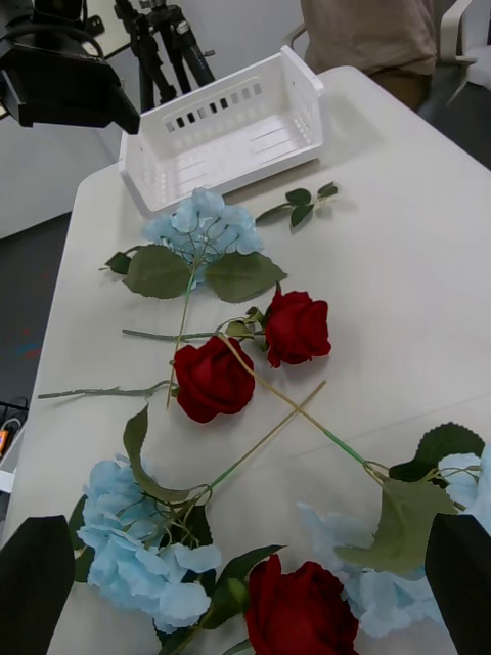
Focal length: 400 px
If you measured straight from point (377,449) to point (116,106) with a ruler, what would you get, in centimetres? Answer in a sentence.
The vector from point (377,449) to point (116,106) has a length of 43.0 cm.
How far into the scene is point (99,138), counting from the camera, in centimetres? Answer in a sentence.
In this image, the depth of point (99,138) is roughly 235.7 cm.
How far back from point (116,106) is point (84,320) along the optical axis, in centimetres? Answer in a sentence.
Point (84,320) is farther from the camera than point (116,106) by 24.5 cm.
